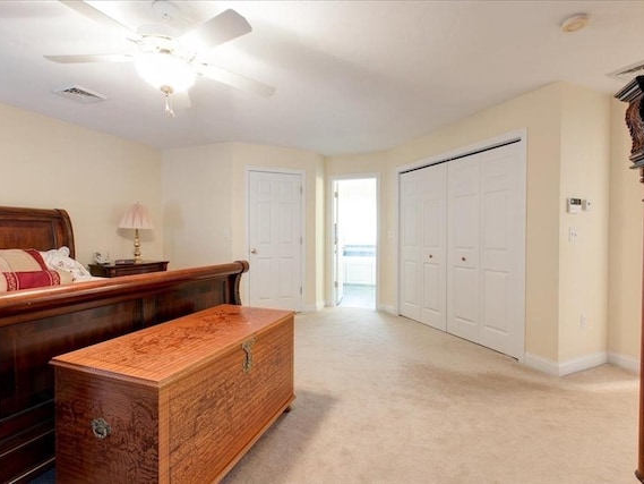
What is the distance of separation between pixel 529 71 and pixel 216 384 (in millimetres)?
2917

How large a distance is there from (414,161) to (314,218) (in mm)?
1605

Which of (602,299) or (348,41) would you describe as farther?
(602,299)

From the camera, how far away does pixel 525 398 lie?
2358mm

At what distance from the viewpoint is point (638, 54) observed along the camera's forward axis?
229cm

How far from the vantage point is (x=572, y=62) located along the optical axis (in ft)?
7.85

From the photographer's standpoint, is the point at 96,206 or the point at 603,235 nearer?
the point at 603,235

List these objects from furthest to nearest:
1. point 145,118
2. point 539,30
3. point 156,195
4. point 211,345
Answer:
point 156,195 > point 145,118 > point 539,30 > point 211,345

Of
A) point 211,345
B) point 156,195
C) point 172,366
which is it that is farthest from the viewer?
point 156,195

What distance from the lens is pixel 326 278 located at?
5347 millimetres

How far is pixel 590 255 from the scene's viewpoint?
9.46 ft

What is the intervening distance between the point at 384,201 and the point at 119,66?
11.5 ft

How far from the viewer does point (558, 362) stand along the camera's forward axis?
273 centimetres

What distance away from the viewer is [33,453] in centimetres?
151

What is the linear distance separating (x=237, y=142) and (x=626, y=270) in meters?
4.30

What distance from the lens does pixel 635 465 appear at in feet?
5.50

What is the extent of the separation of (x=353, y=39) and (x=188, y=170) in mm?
3347

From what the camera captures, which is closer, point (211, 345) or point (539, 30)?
point (211, 345)

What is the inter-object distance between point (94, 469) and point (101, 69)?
255 centimetres

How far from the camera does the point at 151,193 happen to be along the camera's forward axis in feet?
15.4

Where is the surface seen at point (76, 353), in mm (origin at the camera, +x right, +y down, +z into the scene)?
(-1014, 458, 1421)

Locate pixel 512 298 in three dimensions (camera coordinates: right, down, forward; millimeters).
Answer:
(1727, 514, 3102)

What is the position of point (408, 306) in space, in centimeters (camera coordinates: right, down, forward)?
(115, 86, 457)
